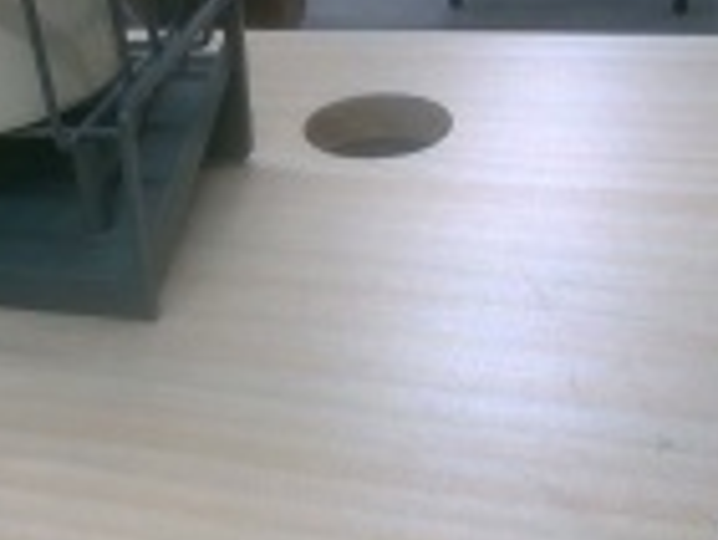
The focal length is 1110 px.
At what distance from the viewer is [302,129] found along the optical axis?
38.9 cm

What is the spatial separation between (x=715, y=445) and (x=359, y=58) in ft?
0.782

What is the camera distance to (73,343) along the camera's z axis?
288 millimetres

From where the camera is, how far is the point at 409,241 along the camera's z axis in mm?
323

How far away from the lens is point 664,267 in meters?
0.307

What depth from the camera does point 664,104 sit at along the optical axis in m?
0.389

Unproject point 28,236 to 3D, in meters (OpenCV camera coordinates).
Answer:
(-0.093, -0.009, 0.301)

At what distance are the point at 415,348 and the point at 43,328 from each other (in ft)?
0.328

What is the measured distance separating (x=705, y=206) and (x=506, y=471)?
0.127m

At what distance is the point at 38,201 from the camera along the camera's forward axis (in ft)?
1.013

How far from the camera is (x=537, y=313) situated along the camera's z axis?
29.1 cm

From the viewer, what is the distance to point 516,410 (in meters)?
0.260

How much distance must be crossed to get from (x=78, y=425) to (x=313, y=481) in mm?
61

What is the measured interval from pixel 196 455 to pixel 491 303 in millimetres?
91

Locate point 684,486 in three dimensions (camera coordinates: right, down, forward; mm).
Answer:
(67, 45, 239)

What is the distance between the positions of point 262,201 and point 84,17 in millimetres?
89

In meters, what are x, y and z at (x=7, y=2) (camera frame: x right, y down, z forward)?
(-0.086, -0.066, 0.265)

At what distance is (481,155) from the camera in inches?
14.36
